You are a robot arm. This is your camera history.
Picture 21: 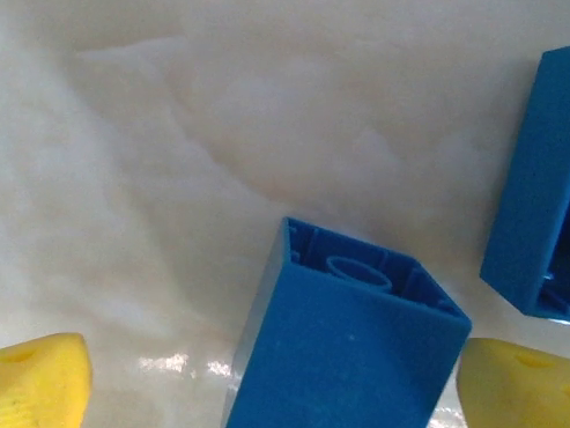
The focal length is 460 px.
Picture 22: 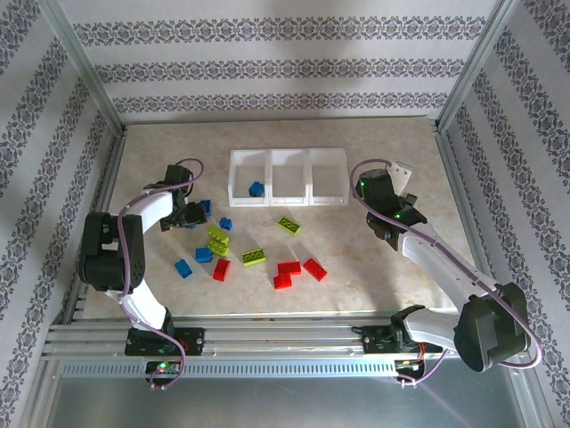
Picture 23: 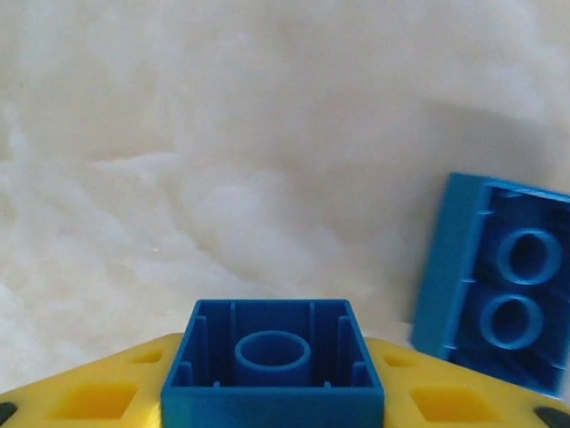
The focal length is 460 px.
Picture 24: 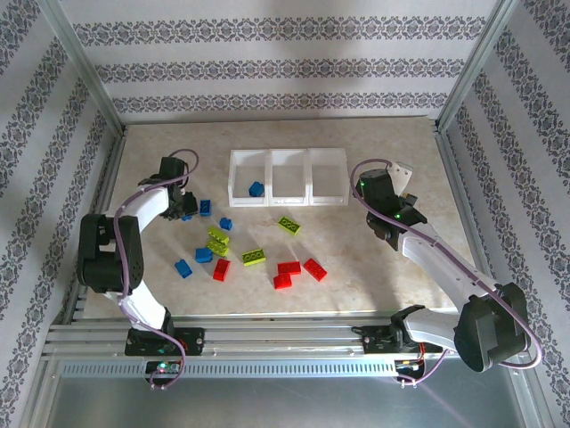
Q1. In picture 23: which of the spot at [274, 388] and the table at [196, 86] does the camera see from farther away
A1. The table at [196, 86]

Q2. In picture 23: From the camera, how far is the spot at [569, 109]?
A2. 124mm

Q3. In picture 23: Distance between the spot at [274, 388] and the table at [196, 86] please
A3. 79mm

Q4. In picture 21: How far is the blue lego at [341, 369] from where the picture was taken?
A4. 73mm

